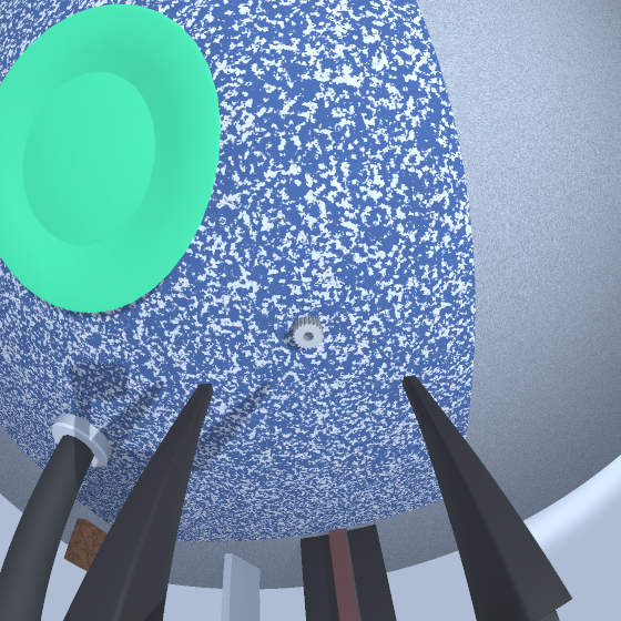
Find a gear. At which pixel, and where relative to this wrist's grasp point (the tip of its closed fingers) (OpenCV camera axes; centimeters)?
(307,326), offset (-0.1, -2.1, 9.9)

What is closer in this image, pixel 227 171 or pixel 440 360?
pixel 227 171

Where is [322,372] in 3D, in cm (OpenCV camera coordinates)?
(1.0, 5.5, 26.8)

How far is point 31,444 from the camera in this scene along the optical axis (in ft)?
1.04

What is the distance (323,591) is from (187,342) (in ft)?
7.34

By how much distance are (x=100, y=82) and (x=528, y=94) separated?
1.18 meters

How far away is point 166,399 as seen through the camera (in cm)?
27.3

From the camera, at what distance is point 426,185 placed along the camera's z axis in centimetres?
19.8

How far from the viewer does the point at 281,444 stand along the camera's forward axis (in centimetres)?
31.2

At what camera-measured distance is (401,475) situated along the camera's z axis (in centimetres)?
36.8

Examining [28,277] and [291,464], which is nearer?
[28,277]

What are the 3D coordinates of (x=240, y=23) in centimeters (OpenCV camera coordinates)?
(-4.8, -19.4, 13.5)

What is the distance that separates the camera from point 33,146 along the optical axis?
5.78 inches

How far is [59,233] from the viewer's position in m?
0.18

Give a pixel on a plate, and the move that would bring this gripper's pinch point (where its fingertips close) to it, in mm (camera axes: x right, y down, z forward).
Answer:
(104, 156), offset (-149, -146, 33)

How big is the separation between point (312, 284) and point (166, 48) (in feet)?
0.67

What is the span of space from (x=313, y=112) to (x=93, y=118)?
0.534 ft

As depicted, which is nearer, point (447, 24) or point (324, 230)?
point (324, 230)

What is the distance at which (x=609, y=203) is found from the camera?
824 mm
